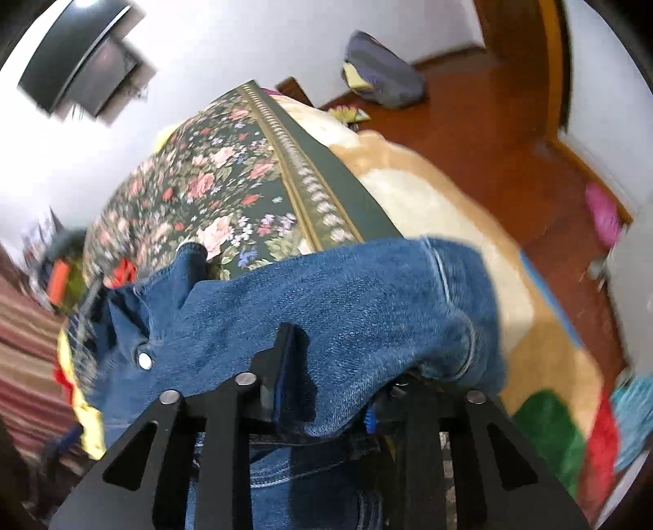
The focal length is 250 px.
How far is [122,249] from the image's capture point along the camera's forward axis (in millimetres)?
532

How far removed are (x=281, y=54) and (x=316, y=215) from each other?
129.6 cm

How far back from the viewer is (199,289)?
169 millimetres

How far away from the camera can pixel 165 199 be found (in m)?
0.432

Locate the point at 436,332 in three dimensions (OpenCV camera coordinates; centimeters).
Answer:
(4.6, 2.4, 8.6)

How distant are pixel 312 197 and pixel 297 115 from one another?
1.061 ft

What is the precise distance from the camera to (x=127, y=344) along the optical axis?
24.4 centimetres

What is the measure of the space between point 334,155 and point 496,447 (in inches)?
10.88

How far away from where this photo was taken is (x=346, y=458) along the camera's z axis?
0.090 meters

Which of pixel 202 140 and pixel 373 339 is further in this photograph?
pixel 202 140

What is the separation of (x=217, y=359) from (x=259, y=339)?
30 millimetres

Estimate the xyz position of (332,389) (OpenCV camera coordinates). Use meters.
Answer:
(0.006, 0.043, 0.084)

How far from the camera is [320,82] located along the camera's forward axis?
3.658 feet

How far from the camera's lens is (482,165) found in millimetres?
717

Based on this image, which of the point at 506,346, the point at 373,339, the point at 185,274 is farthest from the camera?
the point at 185,274

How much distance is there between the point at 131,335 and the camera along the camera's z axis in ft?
0.811

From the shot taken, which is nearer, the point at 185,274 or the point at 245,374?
the point at 245,374

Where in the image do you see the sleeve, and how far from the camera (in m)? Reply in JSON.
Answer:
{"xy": [346, 310], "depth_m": 0.102}
